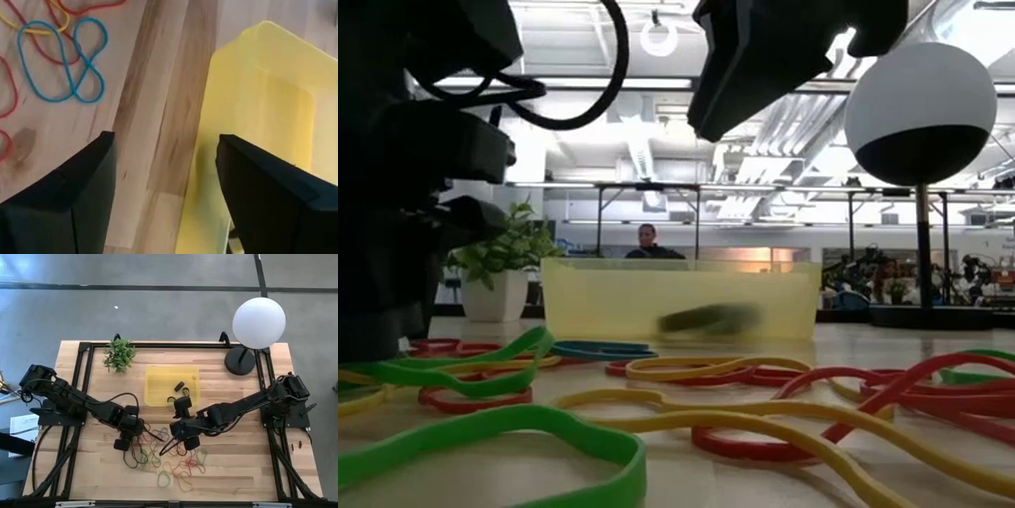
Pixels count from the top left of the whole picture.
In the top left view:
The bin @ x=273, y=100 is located 10.5 inches from the end effector's fingertips.
